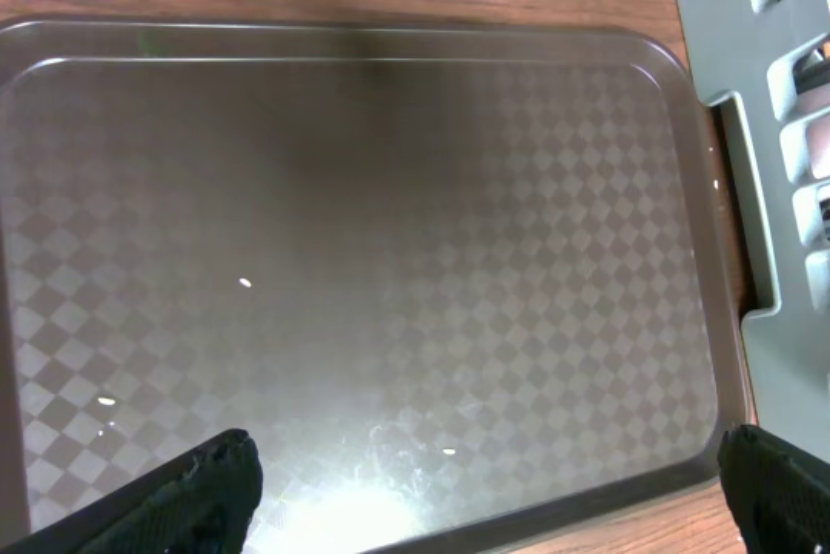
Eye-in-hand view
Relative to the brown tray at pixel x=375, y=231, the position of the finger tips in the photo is lower.
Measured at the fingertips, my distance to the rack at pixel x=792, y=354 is 29.6 cm.
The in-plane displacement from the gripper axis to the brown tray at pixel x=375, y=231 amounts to 6.2 cm left and 2.8 cm down.
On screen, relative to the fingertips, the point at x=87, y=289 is higher.
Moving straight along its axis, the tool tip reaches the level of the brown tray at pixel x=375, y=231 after 19.2 cm.
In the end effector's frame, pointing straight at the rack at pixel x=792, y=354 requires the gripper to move down.
